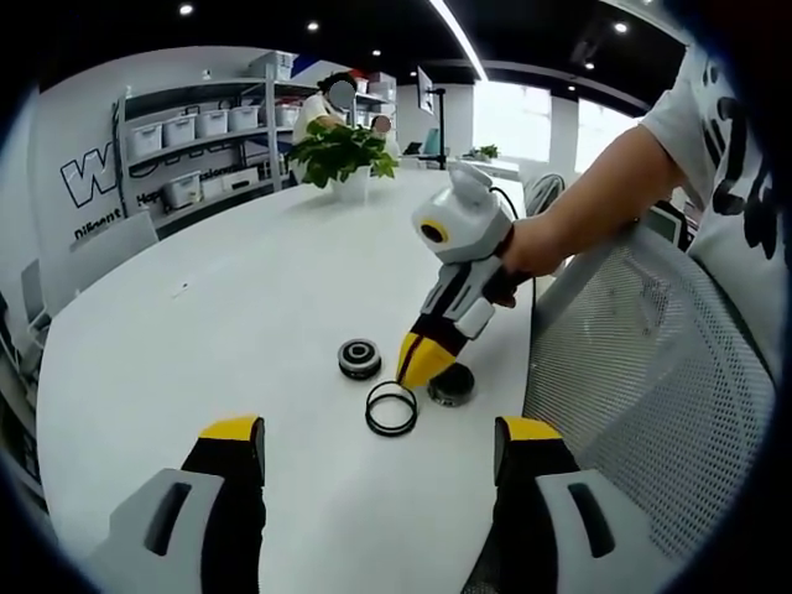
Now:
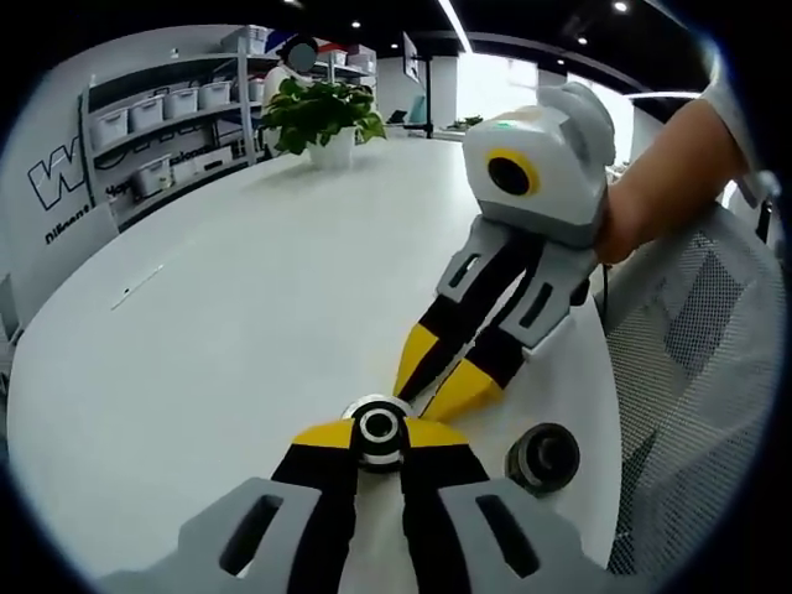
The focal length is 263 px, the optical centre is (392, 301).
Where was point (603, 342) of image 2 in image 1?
[529, 329]
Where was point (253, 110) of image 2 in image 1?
[279, 134]
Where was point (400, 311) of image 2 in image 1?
[383, 304]
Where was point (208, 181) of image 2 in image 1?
[238, 201]
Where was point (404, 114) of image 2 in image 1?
[419, 145]
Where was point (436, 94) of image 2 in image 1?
[452, 123]
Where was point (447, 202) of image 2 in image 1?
hidden
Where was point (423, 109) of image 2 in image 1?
[437, 141]
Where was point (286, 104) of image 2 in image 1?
[312, 144]
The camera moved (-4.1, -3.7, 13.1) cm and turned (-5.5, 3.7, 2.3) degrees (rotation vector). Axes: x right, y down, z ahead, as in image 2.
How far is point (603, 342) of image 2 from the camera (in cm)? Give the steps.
Same point in image 1: (529, 329)
Lens distortion: too large to triangulate
Depth ≈ 18.3 cm
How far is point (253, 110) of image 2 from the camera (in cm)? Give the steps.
Same point in image 1: (279, 134)
Lens distortion: too large to triangulate
Depth ≈ 191.9 cm
